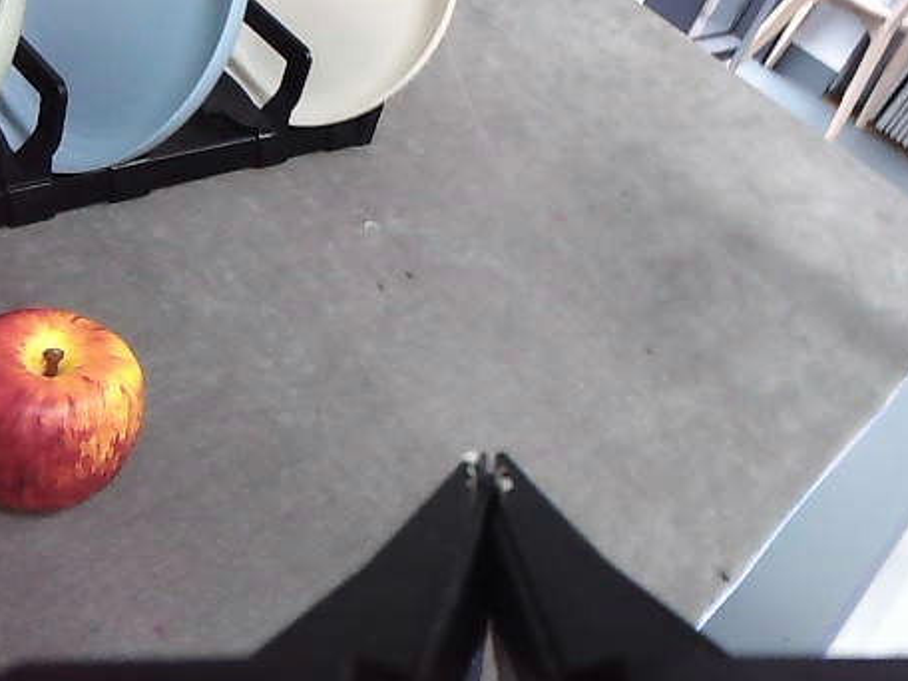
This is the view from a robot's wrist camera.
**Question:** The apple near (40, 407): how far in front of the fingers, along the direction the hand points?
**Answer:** The forward distance from the fingertips along the gripper's pointing direction to the apple near (40, 407) is 187 mm.

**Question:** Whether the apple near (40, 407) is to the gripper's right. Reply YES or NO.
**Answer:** NO

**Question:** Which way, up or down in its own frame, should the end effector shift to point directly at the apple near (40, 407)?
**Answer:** In gripper coordinates, pointing straight at the apple near (40, 407) requires the gripper to move down.

